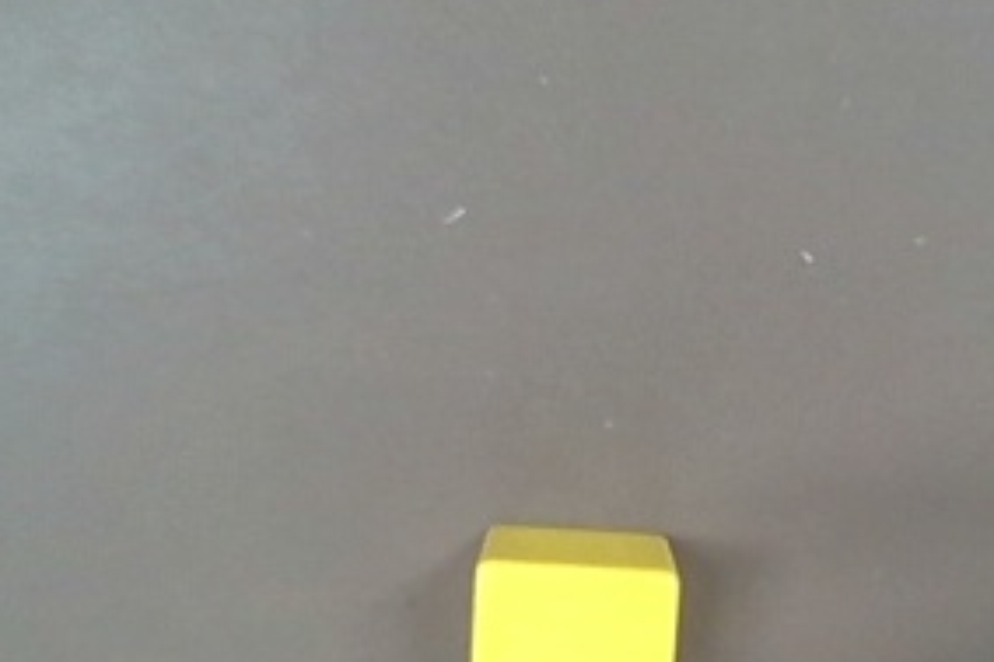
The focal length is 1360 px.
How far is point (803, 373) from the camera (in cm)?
37.1
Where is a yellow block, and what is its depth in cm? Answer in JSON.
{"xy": [568, 604], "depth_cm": 32.7}
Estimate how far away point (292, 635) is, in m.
0.377
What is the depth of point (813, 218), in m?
0.365
